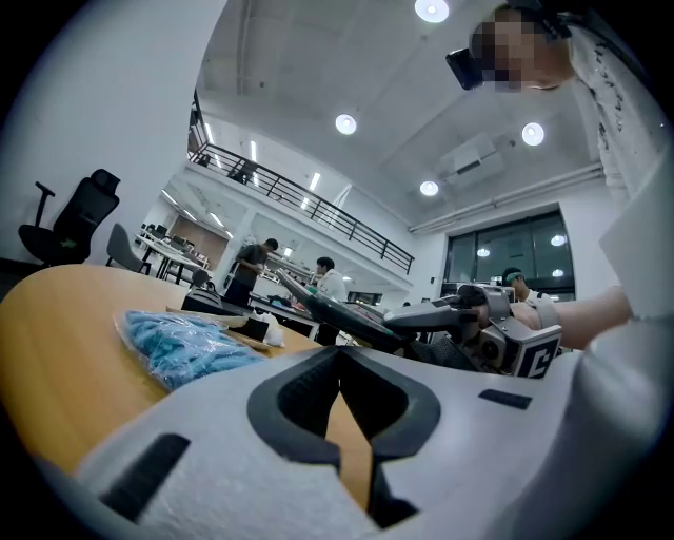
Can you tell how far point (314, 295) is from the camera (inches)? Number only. 5.4
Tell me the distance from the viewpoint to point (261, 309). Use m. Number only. 1.676
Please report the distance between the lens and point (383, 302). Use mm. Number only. 5512
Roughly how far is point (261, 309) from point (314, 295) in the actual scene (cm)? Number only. 180.5
